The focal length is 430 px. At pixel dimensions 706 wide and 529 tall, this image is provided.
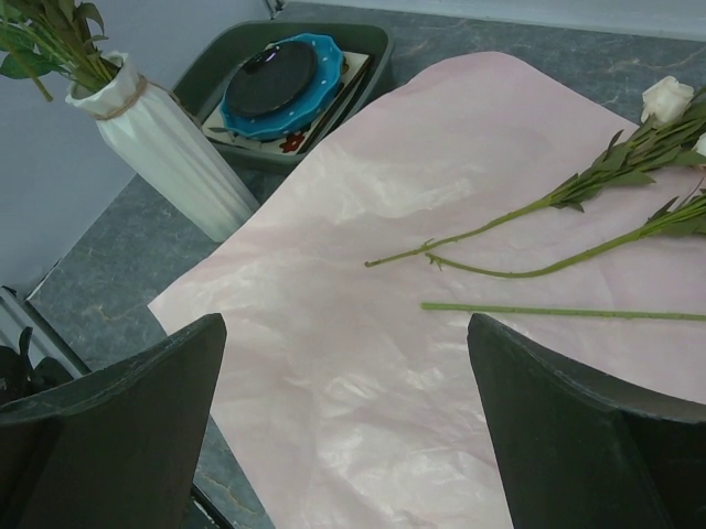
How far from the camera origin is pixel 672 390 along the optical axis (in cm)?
33.7

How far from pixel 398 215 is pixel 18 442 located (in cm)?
45.8

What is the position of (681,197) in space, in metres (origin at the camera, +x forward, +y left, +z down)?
(0.404, -0.313, -0.064)

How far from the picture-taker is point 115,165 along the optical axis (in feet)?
2.474

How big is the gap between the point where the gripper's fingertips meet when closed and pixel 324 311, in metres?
0.327

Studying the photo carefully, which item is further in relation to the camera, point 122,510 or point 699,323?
point 699,323

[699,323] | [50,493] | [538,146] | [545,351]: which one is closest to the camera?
[50,493]

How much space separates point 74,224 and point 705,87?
886 millimetres

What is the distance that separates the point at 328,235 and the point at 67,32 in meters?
0.300

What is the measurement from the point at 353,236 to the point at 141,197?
39.2 centimetres

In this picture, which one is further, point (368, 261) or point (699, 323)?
point (368, 261)

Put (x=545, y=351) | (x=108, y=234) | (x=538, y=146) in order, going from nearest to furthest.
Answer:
(x=545, y=351) → (x=538, y=146) → (x=108, y=234)

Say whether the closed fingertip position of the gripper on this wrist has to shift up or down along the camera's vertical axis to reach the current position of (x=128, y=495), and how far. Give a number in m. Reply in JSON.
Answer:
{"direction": "down", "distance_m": 0.025}

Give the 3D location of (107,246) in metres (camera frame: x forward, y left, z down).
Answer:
(0.657, 0.374, -0.029)

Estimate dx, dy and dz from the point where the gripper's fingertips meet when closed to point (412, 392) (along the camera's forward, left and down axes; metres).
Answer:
(0.255, -0.059, 0.099)

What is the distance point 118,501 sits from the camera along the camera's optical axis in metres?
0.082

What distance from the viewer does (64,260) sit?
2.216ft

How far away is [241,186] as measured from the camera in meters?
0.537

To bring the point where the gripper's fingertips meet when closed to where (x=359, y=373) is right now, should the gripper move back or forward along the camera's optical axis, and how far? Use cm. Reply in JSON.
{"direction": "forward", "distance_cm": 28.1}

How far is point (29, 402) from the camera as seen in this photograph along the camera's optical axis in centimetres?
7.8

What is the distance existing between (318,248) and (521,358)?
1.349 feet

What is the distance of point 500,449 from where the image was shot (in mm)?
120

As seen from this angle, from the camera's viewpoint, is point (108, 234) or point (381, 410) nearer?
point (381, 410)

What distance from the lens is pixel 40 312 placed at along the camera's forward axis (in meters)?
0.635

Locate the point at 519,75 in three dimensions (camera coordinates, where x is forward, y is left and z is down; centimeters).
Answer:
(51.1, -20.1, -22.7)

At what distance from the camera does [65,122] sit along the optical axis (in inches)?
26.49
